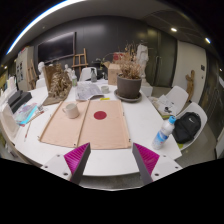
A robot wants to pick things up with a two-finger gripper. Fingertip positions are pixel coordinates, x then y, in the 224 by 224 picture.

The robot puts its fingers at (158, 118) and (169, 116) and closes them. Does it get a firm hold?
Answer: No

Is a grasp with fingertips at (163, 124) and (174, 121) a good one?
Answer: Yes

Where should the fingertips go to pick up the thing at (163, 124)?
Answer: [[168, 118], [176, 130]]

